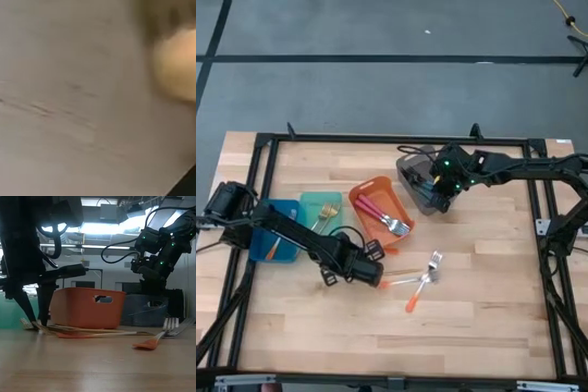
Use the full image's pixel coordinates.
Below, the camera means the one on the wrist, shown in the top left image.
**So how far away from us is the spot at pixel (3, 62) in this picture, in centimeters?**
The depth is 9.6cm.

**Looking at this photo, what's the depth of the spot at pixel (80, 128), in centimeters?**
10.0cm from the camera.

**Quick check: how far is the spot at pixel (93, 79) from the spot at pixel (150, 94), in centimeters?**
approx 1.3cm

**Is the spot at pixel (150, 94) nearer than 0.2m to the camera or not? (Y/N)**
Y.

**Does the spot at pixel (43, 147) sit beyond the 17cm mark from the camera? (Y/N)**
N.

